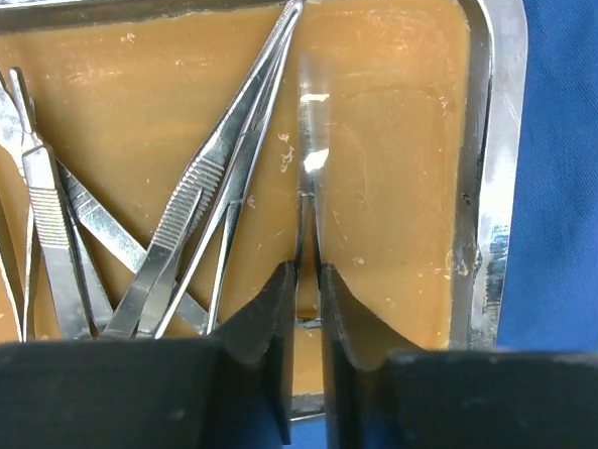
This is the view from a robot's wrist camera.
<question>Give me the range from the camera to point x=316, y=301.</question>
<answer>~0.159 meters</answer>
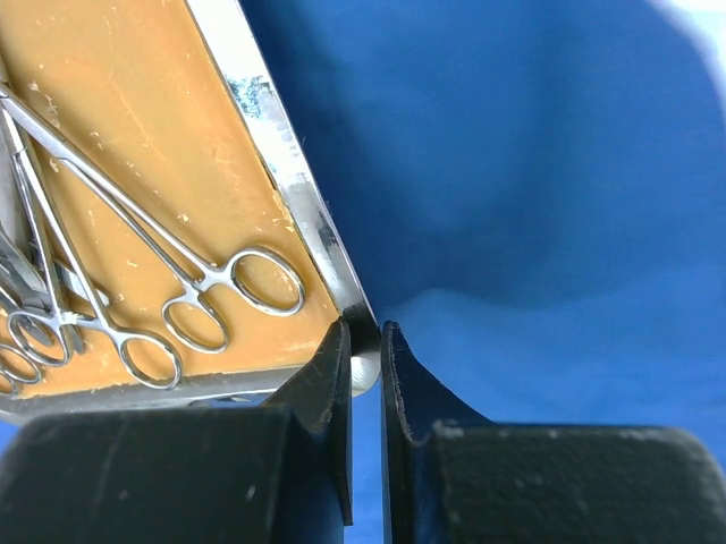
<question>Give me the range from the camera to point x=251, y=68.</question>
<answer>~0.107 meters</answer>
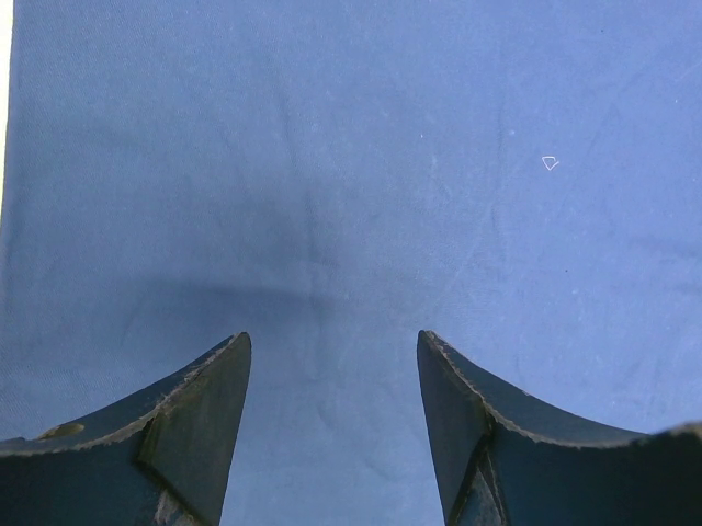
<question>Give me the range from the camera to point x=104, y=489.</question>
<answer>~0.060 meters</answer>
